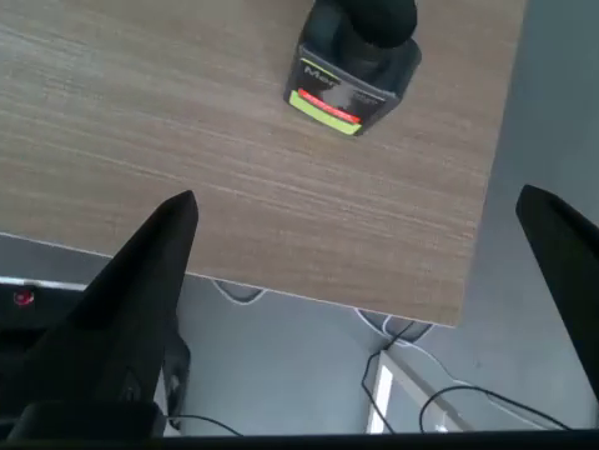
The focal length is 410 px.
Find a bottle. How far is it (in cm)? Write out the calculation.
Position in the image: (357, 51)
Opposite edges: (297, 43), (411, 76)
Apparent size = √((411 − 297)² + (76 − 43)²) = 119 px
Real size ≈ 6.2 cm
Depth = focal length × real size / apparent size = 410 × 6.2 / 119 = 21.4 cm
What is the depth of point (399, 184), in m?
0.310
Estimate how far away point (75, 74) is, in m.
0.260
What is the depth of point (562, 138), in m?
1.191
